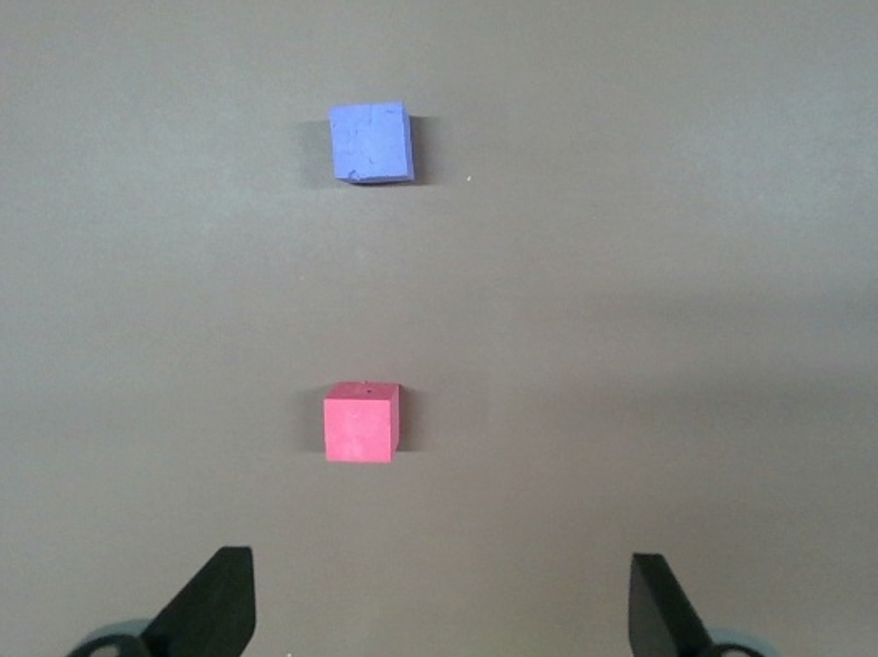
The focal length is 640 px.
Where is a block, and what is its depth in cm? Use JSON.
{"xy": [369, 134], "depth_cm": 52.5}
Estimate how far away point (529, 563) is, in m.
0.661
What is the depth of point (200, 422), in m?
0.631
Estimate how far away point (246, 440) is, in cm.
63.5
